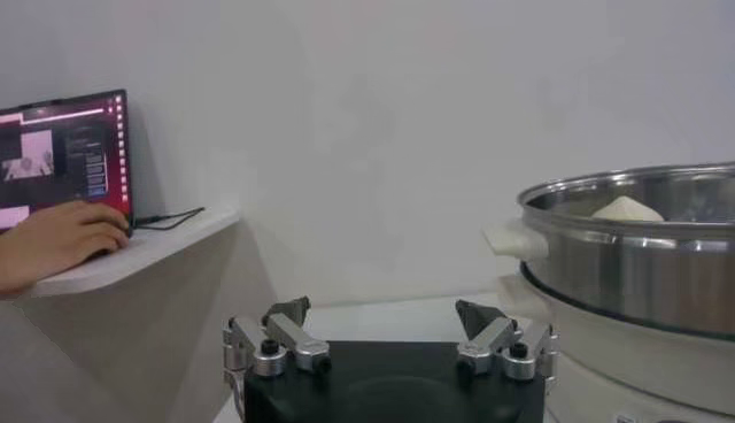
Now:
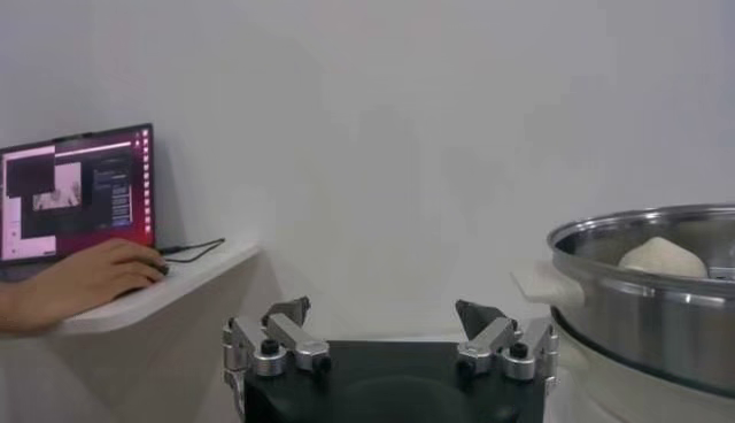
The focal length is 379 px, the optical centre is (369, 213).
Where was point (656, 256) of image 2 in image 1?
[622, 213]
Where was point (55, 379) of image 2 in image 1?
[37, 351]
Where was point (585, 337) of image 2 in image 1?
[551, 288]
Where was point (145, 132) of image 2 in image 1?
[118, 99]
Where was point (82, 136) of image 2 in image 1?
[50, 103]
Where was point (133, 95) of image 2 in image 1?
[104, 60]
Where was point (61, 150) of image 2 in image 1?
[29, 117]
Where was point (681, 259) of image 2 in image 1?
[645, 215]
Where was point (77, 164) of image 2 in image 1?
[47, 132]
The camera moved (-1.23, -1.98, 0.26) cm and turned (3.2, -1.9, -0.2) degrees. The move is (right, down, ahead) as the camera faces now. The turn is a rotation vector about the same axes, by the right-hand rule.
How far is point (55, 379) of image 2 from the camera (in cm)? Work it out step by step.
In image 1: (37, 351)
Lens distortion: small
With the camera's turn undone = (37, 351) rotated by (-3.2, 1.9, 0.2) degrees = (51, 370)
Shift in y = 370 - 379 = -9 px, too small to triangulate
Depth by eye ~ 84.7 cm
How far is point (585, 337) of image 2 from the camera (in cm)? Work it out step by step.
In image 1: (551, 288)
Lens distortion: small
With the camera's turn undone = (551, 288) rotated by (-3.2, 1.9, 0.2) degrees = (569, 312)
Shift in y = 312 - 337 = -25 px
Pixels from centre = 312 - 213 = 99 px
Depth = (focal length * move down - pixels from centre * move ahead) / shift = (379 * (-1.98) - 99 * 0.26) / (-25) = (-750.42 - 25.74) / (-25) = -776.16 / (-25) = 31.0 cm
